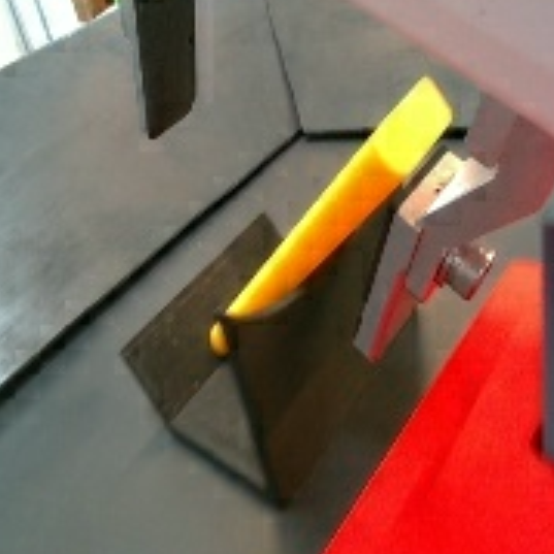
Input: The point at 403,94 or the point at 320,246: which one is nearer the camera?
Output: The point at 320,246.
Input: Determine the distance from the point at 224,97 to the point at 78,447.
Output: Roughly 0.321m.
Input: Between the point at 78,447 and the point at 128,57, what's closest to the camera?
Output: The point at 78,447.
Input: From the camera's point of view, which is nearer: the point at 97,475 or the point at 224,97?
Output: The point at 97,475.
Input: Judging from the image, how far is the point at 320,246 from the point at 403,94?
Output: Roughly 0.291m.
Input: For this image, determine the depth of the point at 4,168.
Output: Roughly 0.383m.
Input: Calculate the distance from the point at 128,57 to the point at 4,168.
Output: Roughly 0.154m.
